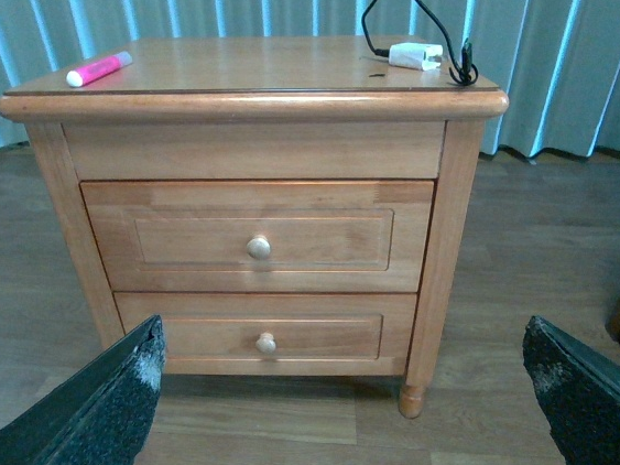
<question>From the camera's point of view, how much farther is pixel column 617, row 230 than pixel column 72, row 461, in centimetres? Roughly is fine.</question>
<answer>113</answer>
<question>Work out how far pixel column 72, row 461 is from pixel column 432, row 457. Report lengths in centimetres. Roughly is fine.</question>
<answer>66</answer>
<question>Depth-wise, pixel column 524, row 223 or pixel column 295, row 313: which comes first?</question>
<answer>pixel column 295, row 313</answer>
<question>Which is closest to the camera between pixel column 563, row 78 and pixel column 432, row 457?</question>
<answer>pixel column 432, row 457</answer>
<question>Say how far pixel column 617, row 230 is from pixel column 563, row 78. Report lengths in centimetres. Roughly is fine.</question>
<answer>68</answer>
<question>How much distance separates the camera from pixel column 113, row 11, in centimetres? Roughly is fine.</question>
<answer>128</answer>
